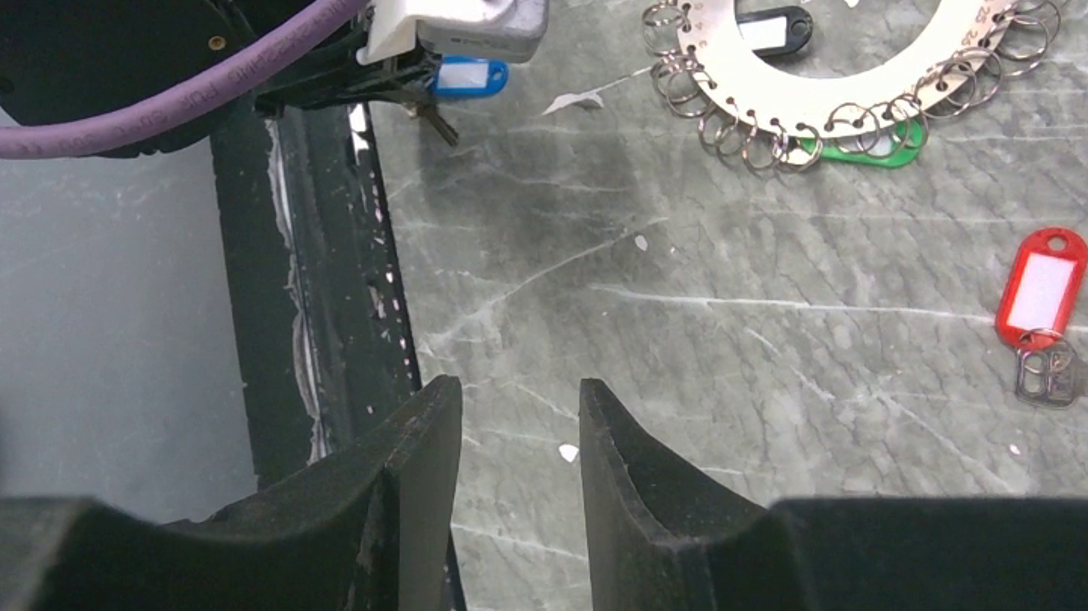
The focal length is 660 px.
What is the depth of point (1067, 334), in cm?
24.7
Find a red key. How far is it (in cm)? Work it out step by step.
Position in the image: (1051, 261)
Opposite edges: (1021, 349), (1063, 228)
Apparent size = √((1063 - 1021)² + (349 - 228)²) = 128 px
Real size ≈ 5.0 cm
Distance = focal length × real size / apparent size = 660 × 5.0 / 128 = 25.8 cm
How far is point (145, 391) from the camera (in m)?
0.427
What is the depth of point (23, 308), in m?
0.488
